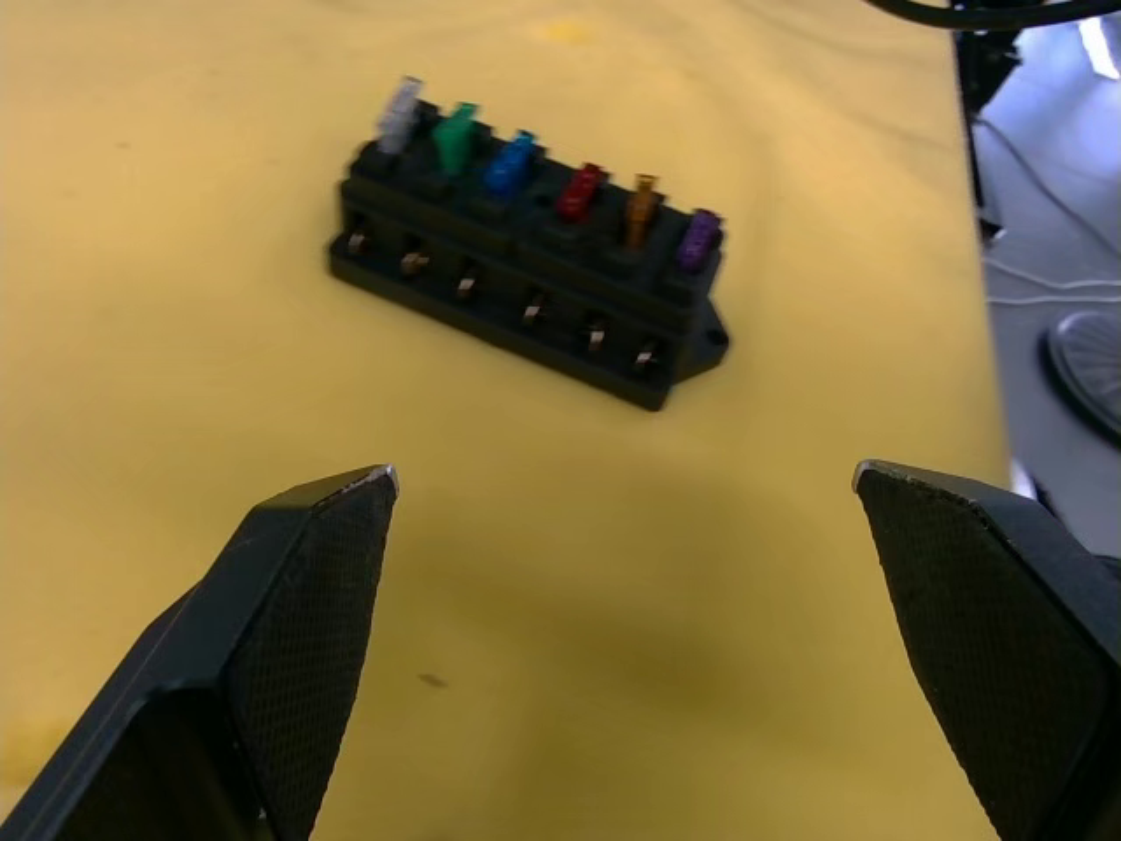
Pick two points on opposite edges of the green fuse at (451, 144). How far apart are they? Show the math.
Actual size ≈ 1.5 cm
Opposite edges: (448, 174), (455, 109)
Size in pixels = √((455 − 448)² + (174 − 109)²) = 65 px
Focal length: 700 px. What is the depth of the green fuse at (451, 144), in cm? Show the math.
Distance from the camera = focal length × actual size / size in pixels = 700 × 1.5 / 65 = 16.2 cm
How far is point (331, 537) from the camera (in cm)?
7.6
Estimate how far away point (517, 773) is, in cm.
11.3
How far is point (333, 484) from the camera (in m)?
0.088
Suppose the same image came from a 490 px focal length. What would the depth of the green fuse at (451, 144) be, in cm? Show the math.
Distance from the camera = focal length × actual size / size in pixels = 490 × 1.5 / 65 = 11.3 cm
